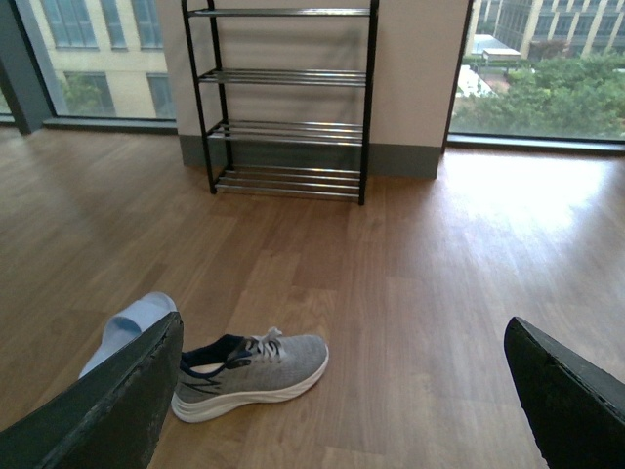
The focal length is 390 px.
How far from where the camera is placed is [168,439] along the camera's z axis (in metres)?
0.567

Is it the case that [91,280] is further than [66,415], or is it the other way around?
[91,280]

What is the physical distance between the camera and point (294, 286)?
0.852 metres

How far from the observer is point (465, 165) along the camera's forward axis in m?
1.447

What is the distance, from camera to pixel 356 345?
2.355 feet

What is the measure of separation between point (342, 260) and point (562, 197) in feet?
2.663

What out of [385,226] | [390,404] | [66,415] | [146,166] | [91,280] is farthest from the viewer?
[146,166]

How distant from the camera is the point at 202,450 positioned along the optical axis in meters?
0.559

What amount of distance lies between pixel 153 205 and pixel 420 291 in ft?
2.629

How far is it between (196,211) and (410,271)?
2.060 feet

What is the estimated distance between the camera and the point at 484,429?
1.909 feet

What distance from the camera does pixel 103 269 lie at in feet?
2.951

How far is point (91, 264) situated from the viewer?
0.913 meters

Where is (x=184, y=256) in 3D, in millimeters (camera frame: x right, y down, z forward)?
(-312, 42, 944)

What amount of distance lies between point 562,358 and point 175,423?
24.59 inches

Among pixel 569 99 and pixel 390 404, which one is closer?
pixel 390 404

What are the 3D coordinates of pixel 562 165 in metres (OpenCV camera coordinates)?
(0.949, -0.279, 1.460)
